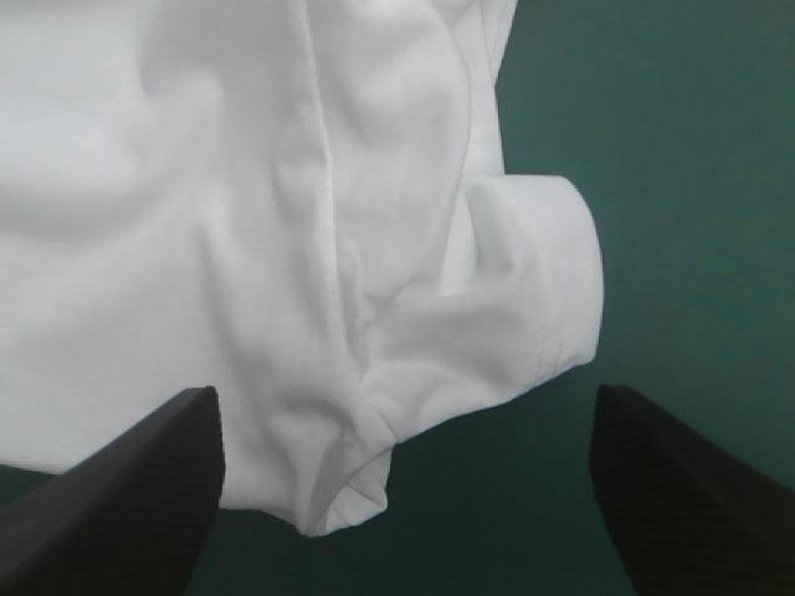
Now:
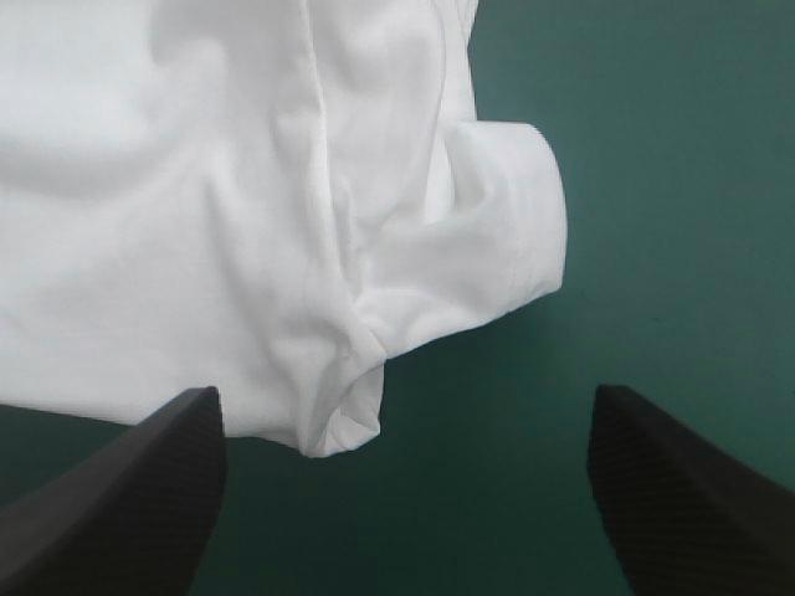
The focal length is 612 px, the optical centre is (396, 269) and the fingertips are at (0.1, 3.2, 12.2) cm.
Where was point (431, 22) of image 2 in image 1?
[455, 73]
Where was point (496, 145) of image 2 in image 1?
[526, 206]
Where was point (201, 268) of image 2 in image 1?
[194, 326]
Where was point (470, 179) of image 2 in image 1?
[495, 243]
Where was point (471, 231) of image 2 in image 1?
[494, 304]
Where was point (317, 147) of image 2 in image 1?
[322, 203]
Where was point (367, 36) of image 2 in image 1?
[380, 86]
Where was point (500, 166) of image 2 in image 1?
[530, 230]
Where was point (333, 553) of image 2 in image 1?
out of view
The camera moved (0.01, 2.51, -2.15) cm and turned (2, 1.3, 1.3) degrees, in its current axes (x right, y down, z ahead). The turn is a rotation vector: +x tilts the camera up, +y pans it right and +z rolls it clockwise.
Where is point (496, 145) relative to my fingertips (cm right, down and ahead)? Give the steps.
Match in image 1: (526, 206)
Lens distortion: small
Corrected for the turn = (526, 206) rotated by (-2, -1.3, -1.3) degrees = (510, 225)
Disparity in y = 225 - 145 = 80 px
Pixels from centre = 225 - 269 = -44 px
Depth = (focal length · move down - pixels from centre · move ahead) / disparity = (612 · 2.51 - (-44) · (-2.15)) / 80 = (1536.12 - 94.6) / 80 = 1441.52 / 80 = 18.0 cm
Right of the camera = (x - centre x) · depth / focal length = (496 - 396) · 18.0 / 612 = 2.9 cm
Down from the camera = (y - centre y) · depth / focal length = (145 - 269) · 18.0 / 612 = -3.6 cm
Offset = (right, down, depth) - fingertips = (2.9, -3.6, 18.0) - (0.1, 3.2, 12.2) = (2.8, -6.8, 5.8) cm
Would closing now pinch that exact spot? no
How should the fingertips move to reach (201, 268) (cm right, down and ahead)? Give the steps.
Match in image 1: (194, 326)
Lens distortion: small
Corrected for the turn = (194, 326) rotated by (-2, -1.3, -1.3) degrees = (179, 353)
Disparity in y = 353 - 268 = 85 px
Pixels from centre = 353 - 269 = 84 px
Depth = (focal length · move down - pixels from centre · move ahead) / disparity = (612 · 2.51 - 84 · (-2.15)) / 85 = (1536.12 - (-180.6)) / 85 = 1716.72 / 85 = 20.2 cm
Right of the camera = (x - centre x) · depth / focal length = (201 - 396) · 20.2 / 612 = -6.4 cm
Down from the camera = (y - centre y) · depth / focal length = (268 - 269) · 20.2 / 612 = 0.0 cm
Offset = (right, down, depth) - fingertips = (-6.4, 0.0, 20.2) - (0.1, 3.2, 12.2) = (-6.5, -3.2, 8.0) cm
Would closing now pinch that exact spot? no
